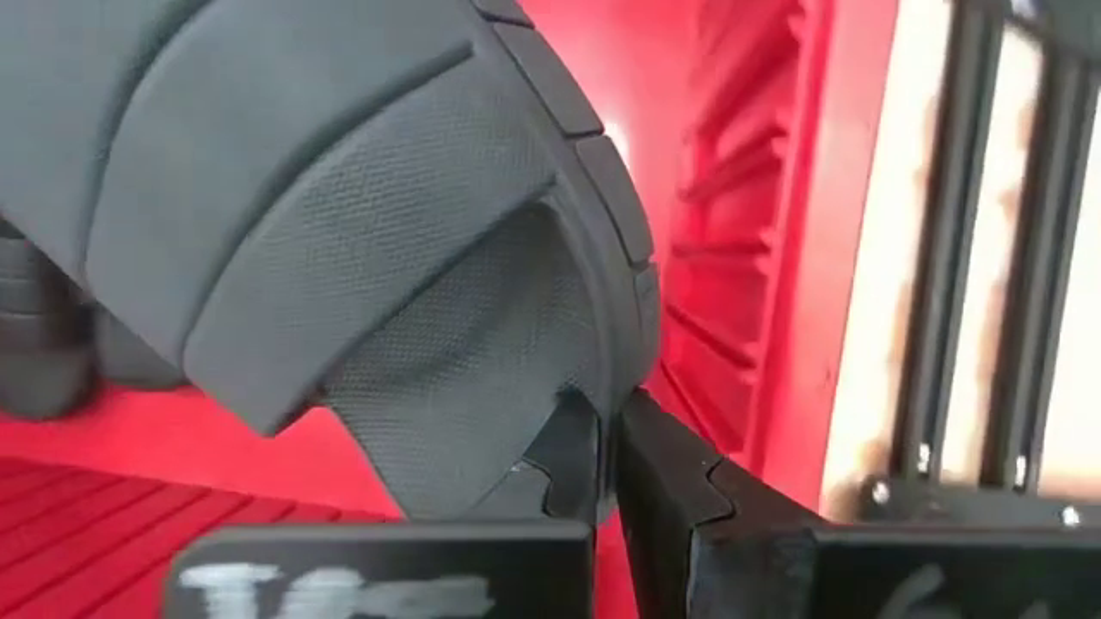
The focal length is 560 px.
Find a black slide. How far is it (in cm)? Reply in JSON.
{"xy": [315, 177], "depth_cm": 8.4}
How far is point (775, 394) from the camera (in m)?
0.147
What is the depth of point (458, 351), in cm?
10.5
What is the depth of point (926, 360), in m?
0.336
